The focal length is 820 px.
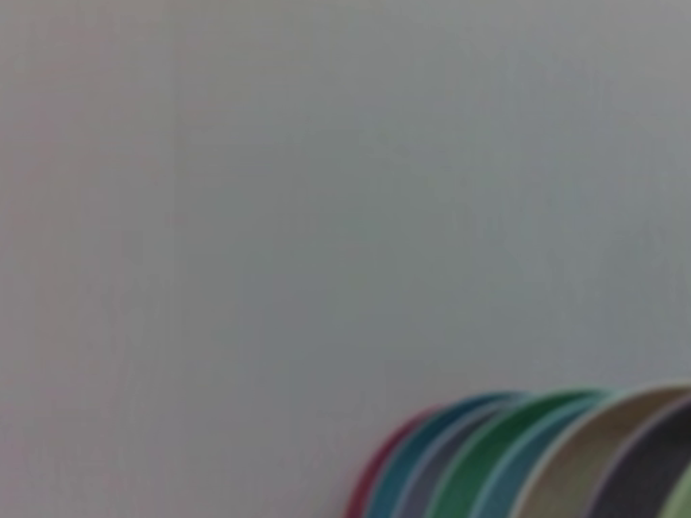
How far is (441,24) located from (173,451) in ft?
0.97

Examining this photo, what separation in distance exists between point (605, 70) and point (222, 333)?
0.928 ft

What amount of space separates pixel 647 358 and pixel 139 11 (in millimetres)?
356

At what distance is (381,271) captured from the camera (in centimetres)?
48.7

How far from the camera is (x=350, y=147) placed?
1.604 ft

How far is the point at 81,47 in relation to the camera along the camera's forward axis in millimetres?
455

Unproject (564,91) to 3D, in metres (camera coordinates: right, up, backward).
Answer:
(0.135, 0.103, -0.507)

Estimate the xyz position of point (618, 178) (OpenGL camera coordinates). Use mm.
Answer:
(167, 49, -503)

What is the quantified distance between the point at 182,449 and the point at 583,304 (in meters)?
0.25

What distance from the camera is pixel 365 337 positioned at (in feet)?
1.58

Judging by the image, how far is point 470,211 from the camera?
49.7 centimetres

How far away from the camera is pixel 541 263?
1.628 feet

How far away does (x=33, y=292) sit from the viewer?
44.3 centimetres

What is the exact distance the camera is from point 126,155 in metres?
0.46

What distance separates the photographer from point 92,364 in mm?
449

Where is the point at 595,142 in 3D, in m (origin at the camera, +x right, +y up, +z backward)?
(0.153, 0.072, -0.505)

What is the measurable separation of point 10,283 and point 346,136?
0.668ft

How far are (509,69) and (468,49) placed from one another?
2.8 centimetres
